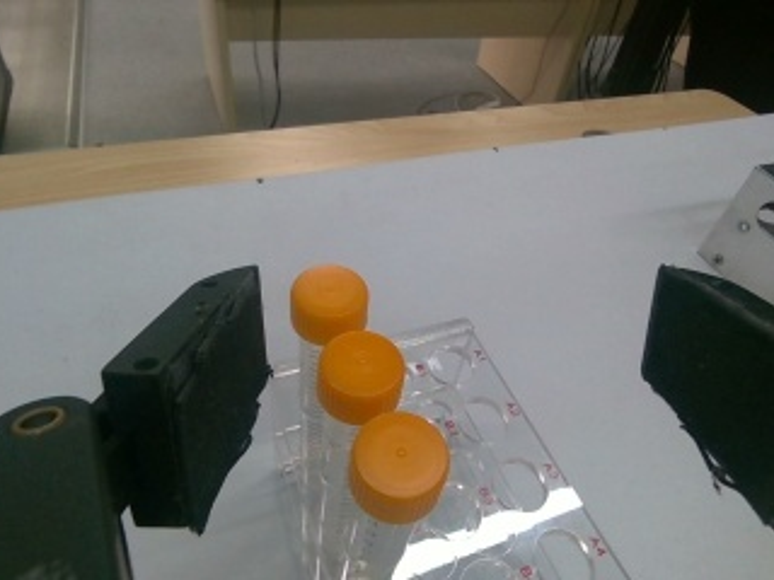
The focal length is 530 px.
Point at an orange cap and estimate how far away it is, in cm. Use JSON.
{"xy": [400, 448], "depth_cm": 10.9}
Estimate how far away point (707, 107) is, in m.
0.619
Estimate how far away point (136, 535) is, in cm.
20.2
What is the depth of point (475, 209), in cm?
38.3
